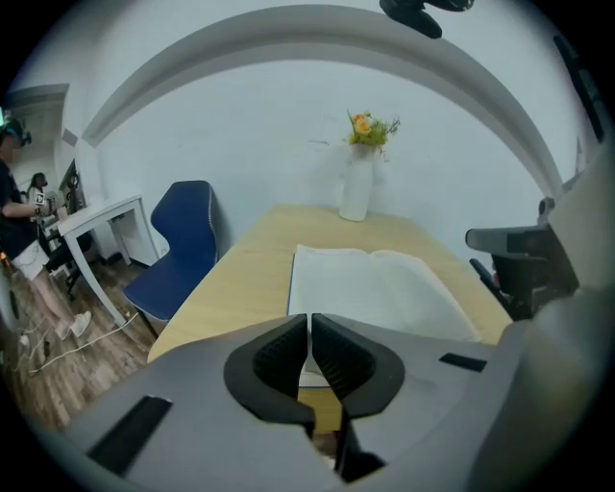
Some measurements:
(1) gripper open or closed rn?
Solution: nearly closed
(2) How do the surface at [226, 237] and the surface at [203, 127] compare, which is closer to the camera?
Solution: The surface at [203, 127].
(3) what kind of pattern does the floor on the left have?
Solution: wood grain
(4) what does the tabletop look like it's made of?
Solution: It looks like light-colored wood or a wood laminate.
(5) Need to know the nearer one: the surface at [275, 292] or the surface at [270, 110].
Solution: The surface at [275, 292].
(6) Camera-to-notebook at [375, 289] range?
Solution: 0.202 m.
